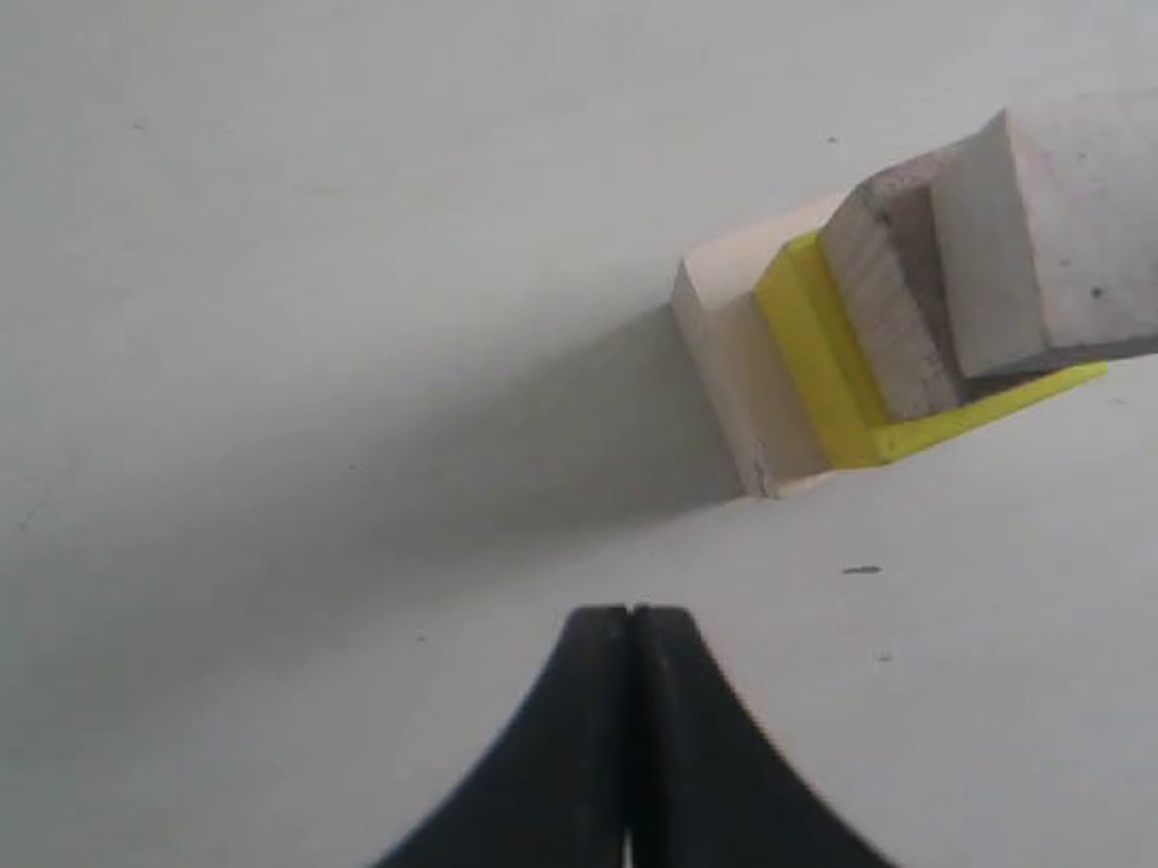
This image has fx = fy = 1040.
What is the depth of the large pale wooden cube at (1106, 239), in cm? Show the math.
True span ≈ 4.1 cm
Endpoints: (1083, 98), (1126, 354)
Span in pixels = √((1126 - 1083)² + (354 - 98)²) = 260 px
Depth = focal length · true span / span in pixels = 1040 · 4.1 / 260 = 16.4 cm
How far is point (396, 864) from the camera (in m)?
0.07
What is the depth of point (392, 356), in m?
0.39
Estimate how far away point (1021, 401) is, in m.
0.25
